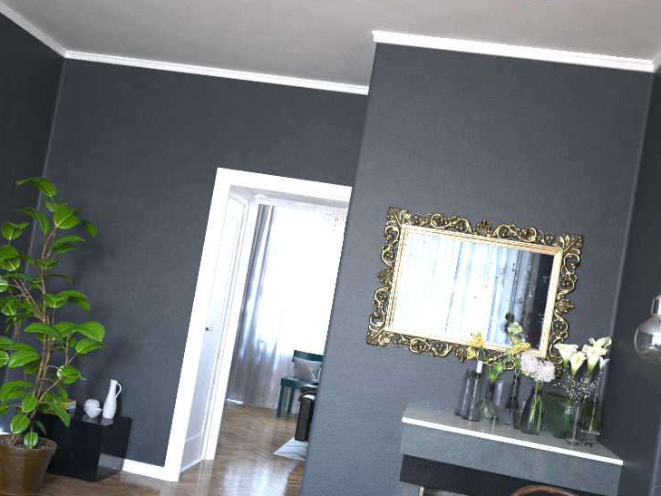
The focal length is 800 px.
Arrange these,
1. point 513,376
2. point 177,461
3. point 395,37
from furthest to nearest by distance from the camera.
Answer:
point 177,461
point 395,37
point 513,376

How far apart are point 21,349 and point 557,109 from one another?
3.33m

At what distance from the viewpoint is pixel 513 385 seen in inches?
168

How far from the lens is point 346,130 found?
5.75 metres

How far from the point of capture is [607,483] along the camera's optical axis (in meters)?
3.66

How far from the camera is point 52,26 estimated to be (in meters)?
5.52

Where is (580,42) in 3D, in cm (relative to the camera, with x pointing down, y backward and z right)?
(-107, -427, 130)

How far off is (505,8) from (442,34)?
21.7 inches

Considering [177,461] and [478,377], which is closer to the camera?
[478,377]

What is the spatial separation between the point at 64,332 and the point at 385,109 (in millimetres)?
2315

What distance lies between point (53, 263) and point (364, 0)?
7.81ft

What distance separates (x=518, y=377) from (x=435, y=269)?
2.35 ft

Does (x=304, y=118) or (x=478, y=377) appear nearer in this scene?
(x=478, y=377)

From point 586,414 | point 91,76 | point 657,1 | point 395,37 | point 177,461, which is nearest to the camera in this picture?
point 657,1

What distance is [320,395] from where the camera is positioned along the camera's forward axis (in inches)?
176

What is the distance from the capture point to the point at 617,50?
4.30 m

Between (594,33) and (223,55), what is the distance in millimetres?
2519

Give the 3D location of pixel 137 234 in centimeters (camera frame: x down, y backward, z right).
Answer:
(-10, -589, -143)

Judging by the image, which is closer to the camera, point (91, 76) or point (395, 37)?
point (395, 37)

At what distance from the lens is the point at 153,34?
5329 millimetres

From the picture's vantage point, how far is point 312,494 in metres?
4.43

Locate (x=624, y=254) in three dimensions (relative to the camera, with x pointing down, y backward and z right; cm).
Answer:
(4, -433, 155)

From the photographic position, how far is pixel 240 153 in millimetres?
5842
